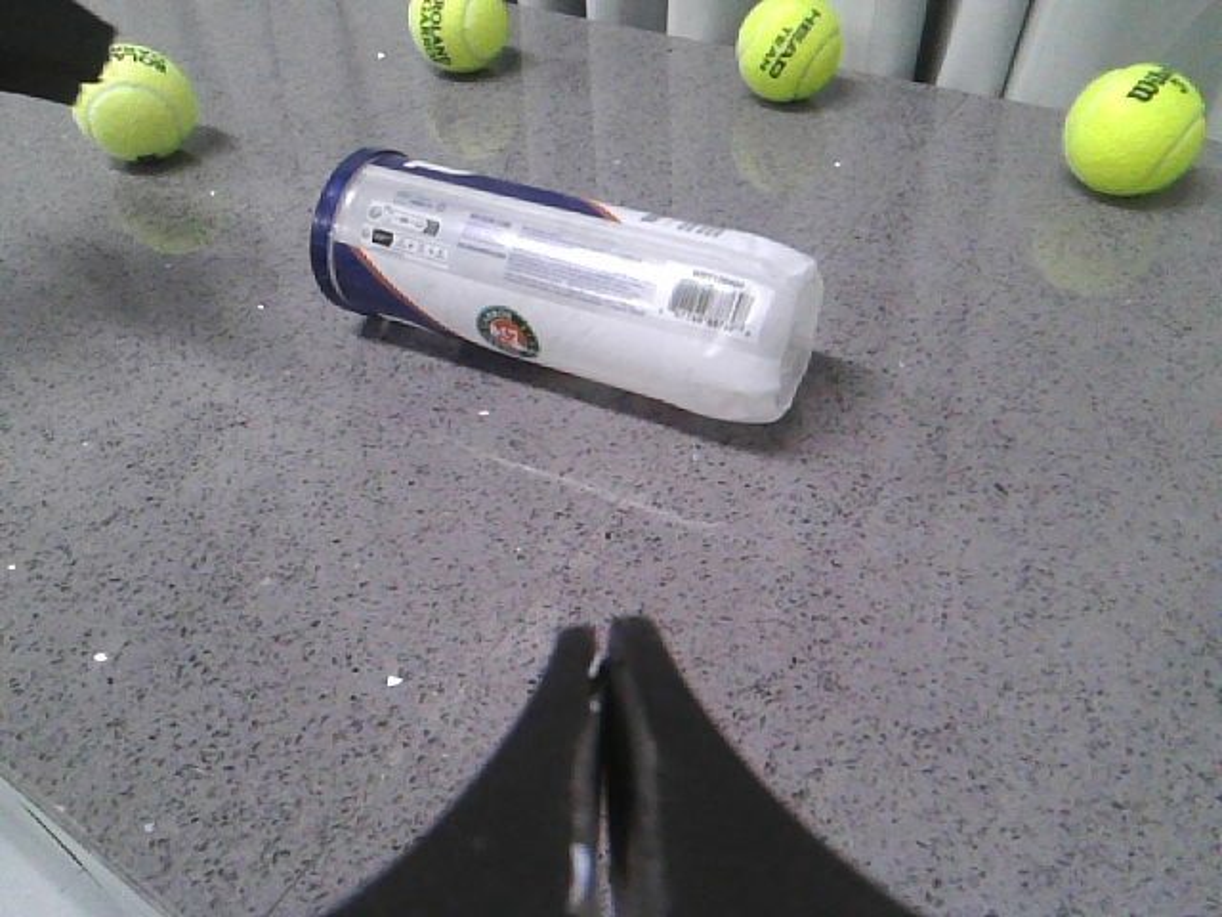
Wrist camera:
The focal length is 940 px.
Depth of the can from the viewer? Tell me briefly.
37cm from the camera.

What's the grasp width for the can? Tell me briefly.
Maybe 7cm.

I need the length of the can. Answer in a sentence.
It's 22cm long.

